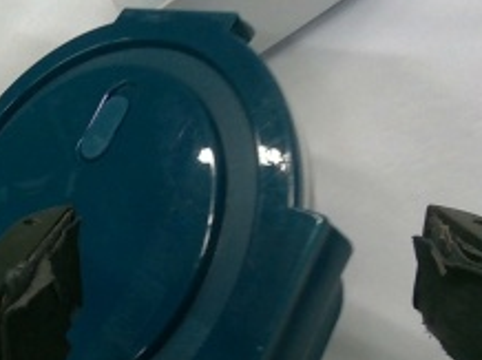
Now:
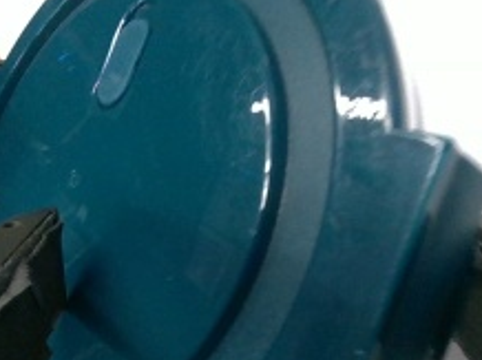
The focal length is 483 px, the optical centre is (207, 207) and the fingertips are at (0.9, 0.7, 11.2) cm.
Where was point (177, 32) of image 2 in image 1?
[151, 112]
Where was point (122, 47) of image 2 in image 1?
[105, 116]
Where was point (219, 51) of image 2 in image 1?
[182, 133]
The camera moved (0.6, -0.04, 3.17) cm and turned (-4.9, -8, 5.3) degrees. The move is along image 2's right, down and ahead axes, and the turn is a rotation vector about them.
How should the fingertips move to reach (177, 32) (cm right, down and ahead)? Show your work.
In image 1: (151, 112)
Lens distortion: small
Without the rotation = (151, 112) rotated by (4.9, 8, -5.3) degrees = (208, 72)
Disparity in y = 72 − 32 = 40 px
Pixels from centre = 72 − 207 = -135 px
Depth = (focal length × move down − pixels from centre × move ahead) ÷ disparity = (483 × (-0.04) − (-135) × 3.17) ÷ 40 = (-19.32 − (-427.95)) ÷ 40 = 408.63 ÷ 40 = 10.2 cm
Right of the camera = (x − centre x) × depth ÷ focal length = (177 − 207) × 10.2 ÷ 483 = -0.6 cm
Down from the camera = (y − centre y) × depth ÷ focal length = (32 − 207) × 10.2 ÷ 483 = -3.7 cm
Offset = (right, down, depth) − fingertips = (-0.6, -3.7, 10.2) − (0.9, 0.7, 11.2) = (-1.5, -4.4, -1.0) cm
Is that point where the fingertips would close? no
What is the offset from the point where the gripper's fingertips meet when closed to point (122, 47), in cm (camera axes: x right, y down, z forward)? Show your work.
In image 1: (105, 116)
Lens distortion: small
Without the rotation = (105, 116) rotated by (4.9, 8, -5.3) degrees = (163, 82)
Disparity in x = 163 − 122 = 41 px
Pixels from centre = 163 − 207 = -44 px
Depth = (focal length × move right − pixels from centre × move ahead) ÷ disparity = (483 × 0.6 − (-44) × 3.17) ÷ 41 = (289.8 − (-139.48)) ÷ 41 = 429.28 ÷ 41 = 10.5 cm
Right of the camera = (x − centre x) × depth ÷ focal length = (122 − 207) × 10.5 ÷ 483 = -1.8 cm
Down from the camera = (y − centre y) × depth ÷ focal length = (47 − 207) × 10.5 ÷ 483 = -3.5 cm
Offset = (right, down, depth) − fingertips = (-1.8, -3.5, 10.5) − (0.9, 0.7, 11.2) = (-2.7, -4.2, -0.7) cm
Is that point where the fingertips would close? no
